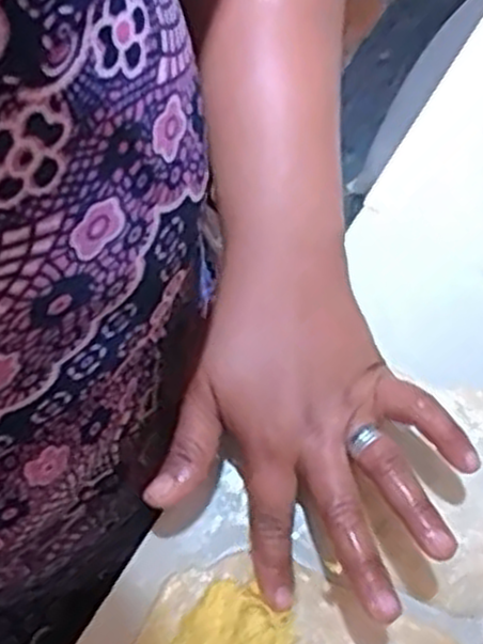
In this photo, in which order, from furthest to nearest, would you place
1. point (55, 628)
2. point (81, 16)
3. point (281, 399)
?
point (55, 628)
point (281, 399)
point (81, 16)

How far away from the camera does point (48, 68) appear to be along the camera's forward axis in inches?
9.48

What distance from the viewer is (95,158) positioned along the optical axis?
0.833 ft

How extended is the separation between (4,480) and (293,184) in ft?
0.573

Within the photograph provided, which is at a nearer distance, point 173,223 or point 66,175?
point 66,175

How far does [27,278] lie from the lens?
0.253 metres

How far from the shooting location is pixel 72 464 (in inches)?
13.92

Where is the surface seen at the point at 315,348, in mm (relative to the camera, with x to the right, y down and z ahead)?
(33, 12, 369)

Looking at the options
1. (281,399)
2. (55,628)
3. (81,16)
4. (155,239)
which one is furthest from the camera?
(55,628)

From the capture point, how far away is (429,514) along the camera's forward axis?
0.335 meters

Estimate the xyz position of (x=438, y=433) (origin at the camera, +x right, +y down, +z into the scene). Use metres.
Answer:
(0.087, 0.049, 0.360)

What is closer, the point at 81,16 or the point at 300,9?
the point at 81,16

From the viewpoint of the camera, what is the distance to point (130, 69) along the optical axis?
0.264m

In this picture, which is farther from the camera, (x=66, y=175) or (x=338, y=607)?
(x=338, y=607)

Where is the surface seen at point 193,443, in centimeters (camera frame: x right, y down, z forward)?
(-2.1, 5.4, 36.9)

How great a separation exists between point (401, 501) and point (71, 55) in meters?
0.208

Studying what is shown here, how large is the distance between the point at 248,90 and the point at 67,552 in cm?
24.6

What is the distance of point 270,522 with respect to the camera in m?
0.369

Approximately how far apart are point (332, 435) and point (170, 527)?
0.096 meters

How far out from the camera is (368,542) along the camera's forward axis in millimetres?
342

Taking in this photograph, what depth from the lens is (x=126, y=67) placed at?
26.1 centimetres

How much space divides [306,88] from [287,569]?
217 millimetres

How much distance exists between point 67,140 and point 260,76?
15.9cm
